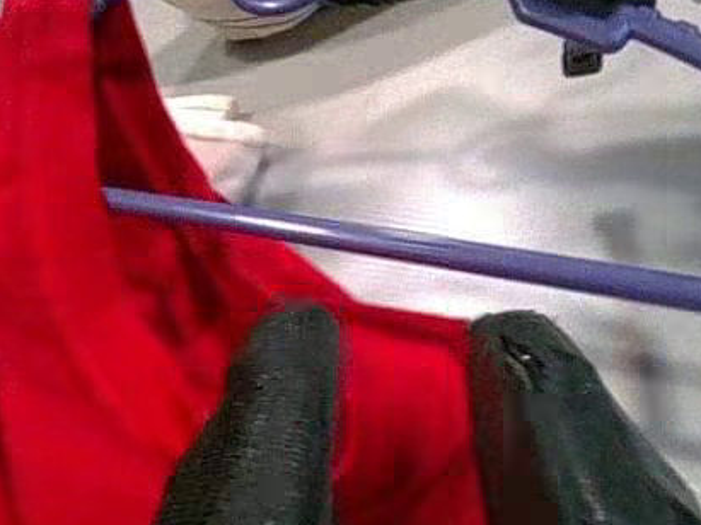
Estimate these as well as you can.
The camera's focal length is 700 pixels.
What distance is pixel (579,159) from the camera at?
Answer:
approx. 23.9 cm
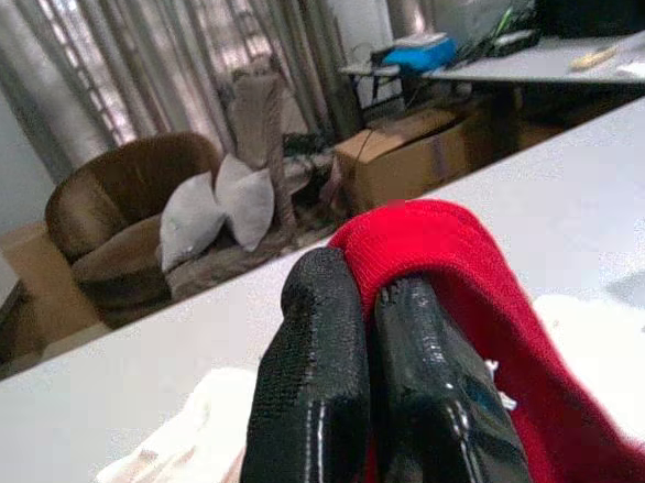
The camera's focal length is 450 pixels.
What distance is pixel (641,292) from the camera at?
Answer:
approx. 41.1 cm
